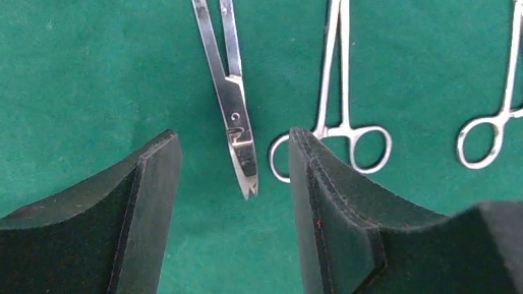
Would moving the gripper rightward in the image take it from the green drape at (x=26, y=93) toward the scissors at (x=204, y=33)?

yes

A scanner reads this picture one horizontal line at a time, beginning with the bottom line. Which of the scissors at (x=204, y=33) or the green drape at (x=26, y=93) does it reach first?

the green drape

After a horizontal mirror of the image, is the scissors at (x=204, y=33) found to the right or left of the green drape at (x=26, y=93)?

left

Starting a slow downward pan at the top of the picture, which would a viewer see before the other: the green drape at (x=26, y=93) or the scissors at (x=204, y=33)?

the scissors

